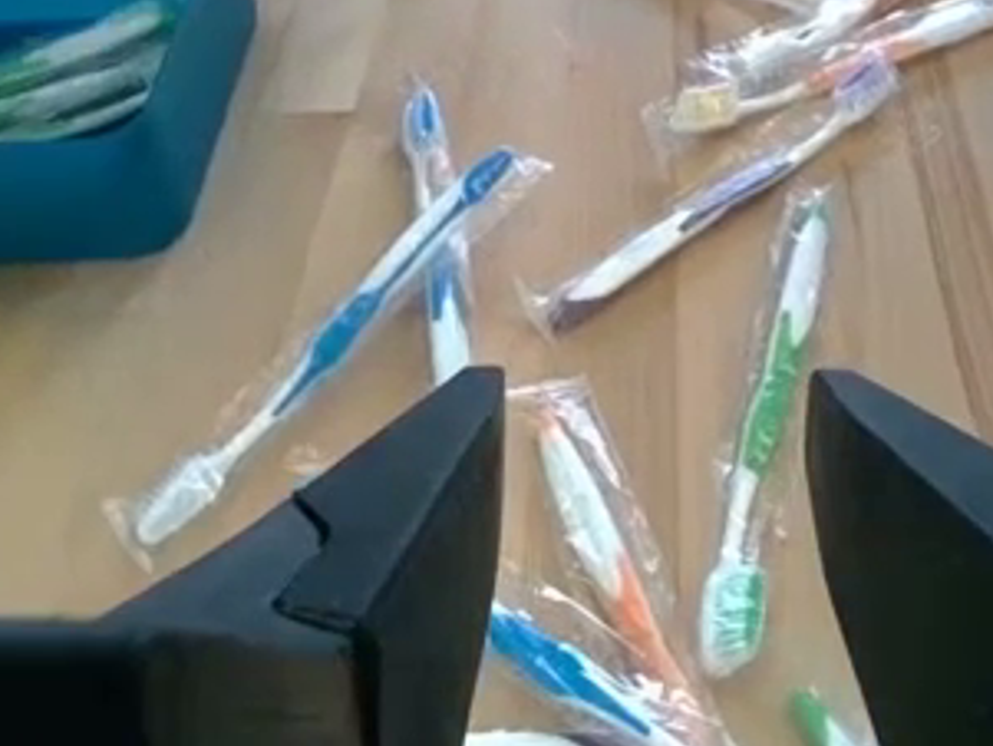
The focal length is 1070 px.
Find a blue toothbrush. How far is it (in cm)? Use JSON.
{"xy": [189, 486], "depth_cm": 33.6}
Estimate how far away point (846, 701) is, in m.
0.284
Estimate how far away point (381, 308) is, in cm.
37.6
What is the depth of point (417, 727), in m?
0.071
